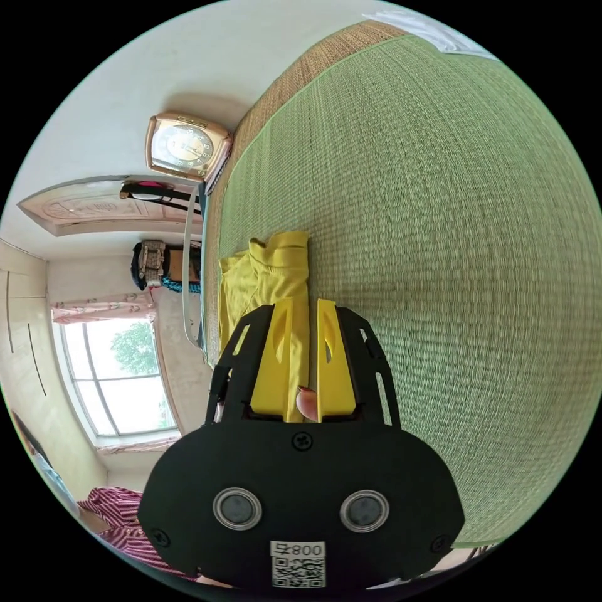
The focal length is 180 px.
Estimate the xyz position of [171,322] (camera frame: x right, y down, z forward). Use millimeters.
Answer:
(-2013, 250, 2208)

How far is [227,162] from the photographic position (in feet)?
1.581

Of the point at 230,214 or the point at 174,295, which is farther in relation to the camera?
the point at 174,295

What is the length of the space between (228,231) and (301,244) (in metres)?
0.353

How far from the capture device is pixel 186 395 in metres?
2.353

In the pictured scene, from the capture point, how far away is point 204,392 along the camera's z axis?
2544 millimetres

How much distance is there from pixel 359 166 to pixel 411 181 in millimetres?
61

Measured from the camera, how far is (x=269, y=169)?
26.7 cm

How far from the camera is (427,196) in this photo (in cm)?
10.0

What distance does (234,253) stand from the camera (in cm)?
41.2

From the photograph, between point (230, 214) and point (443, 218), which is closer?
point (443, 218)

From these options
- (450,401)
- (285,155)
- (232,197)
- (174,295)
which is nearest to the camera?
(450,401)

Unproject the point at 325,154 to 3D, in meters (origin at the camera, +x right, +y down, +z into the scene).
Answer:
(0.026, -0.190, 0.172)

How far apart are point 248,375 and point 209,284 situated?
2.231 feet

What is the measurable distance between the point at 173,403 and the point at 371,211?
3.537 meters

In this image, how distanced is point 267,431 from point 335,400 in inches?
1.14

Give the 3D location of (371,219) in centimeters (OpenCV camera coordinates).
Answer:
(6.1, -7.8, 14.2)

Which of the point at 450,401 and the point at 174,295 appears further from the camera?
the point at 174,295

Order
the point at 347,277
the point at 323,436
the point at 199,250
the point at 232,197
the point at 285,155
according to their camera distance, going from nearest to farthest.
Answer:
the point at 323,436 < the point at 347,277 < the point at 285,155 < the point at 232,197 < the point at 199,250

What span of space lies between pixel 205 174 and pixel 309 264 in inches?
33.36

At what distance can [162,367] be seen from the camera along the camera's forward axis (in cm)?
212.7

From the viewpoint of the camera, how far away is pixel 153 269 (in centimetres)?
145.4

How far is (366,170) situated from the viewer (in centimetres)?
13.6
